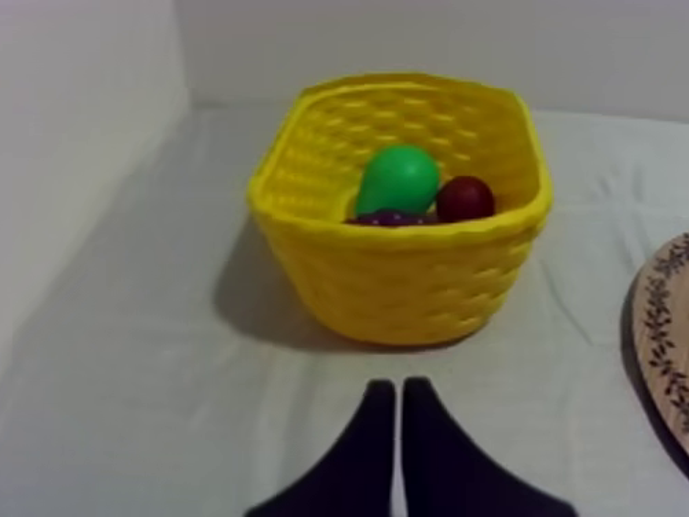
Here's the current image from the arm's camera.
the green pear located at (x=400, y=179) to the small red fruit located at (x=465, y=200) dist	0.055 metres
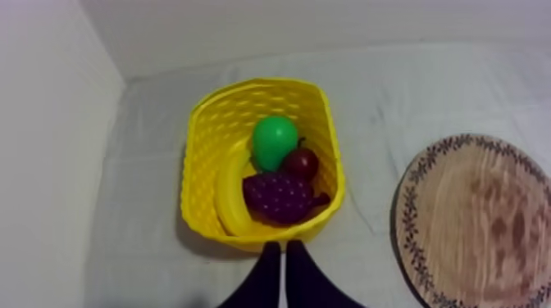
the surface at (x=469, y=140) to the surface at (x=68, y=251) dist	0.658 metres
